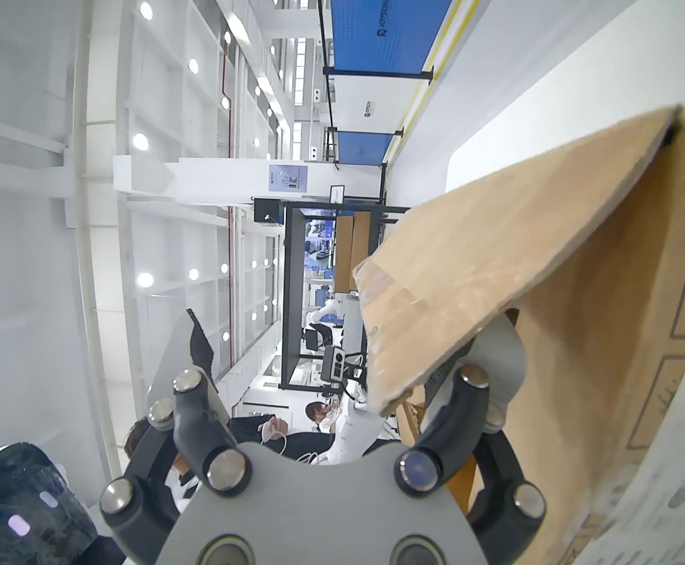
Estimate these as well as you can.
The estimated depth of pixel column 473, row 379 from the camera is 71 millimeters.
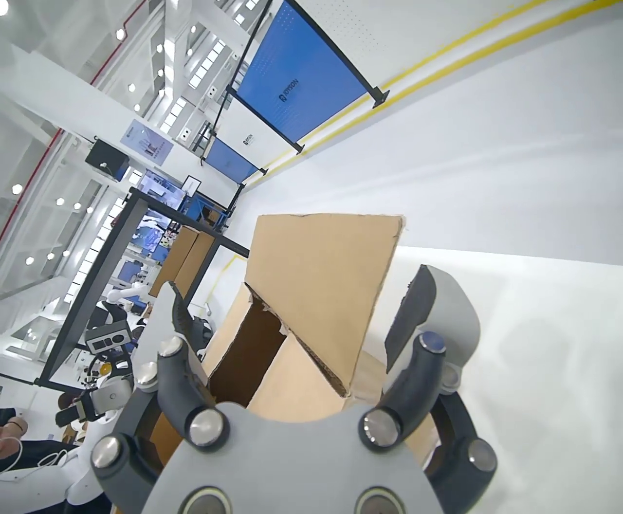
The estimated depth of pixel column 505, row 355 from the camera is 223 millimeters.
